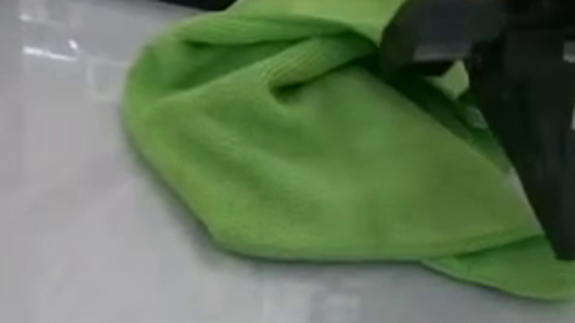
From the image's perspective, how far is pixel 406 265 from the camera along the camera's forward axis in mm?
287

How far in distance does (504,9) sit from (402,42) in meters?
0.040

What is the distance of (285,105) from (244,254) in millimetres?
69

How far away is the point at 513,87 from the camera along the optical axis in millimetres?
269

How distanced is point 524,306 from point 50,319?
18.1 centimetres

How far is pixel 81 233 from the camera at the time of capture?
0.276 m

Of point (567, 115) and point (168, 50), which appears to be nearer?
point (567, 115)

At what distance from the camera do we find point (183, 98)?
306mm

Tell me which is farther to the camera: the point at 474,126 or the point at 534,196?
the point at 474,126

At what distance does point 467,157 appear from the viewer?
1.027ft

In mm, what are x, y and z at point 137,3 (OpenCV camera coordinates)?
(-90, -95, 443)

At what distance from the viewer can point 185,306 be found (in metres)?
0.253

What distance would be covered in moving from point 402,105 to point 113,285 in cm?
15.2

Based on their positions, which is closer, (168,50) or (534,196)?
(534,196)

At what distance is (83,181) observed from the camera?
0.988 ft

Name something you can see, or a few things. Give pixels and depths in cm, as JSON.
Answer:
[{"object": "towel", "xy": [302, 111], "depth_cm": 30.7}]

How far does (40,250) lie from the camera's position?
0.265m

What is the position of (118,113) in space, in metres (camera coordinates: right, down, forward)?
(-0.080, -0.022, 0.345)
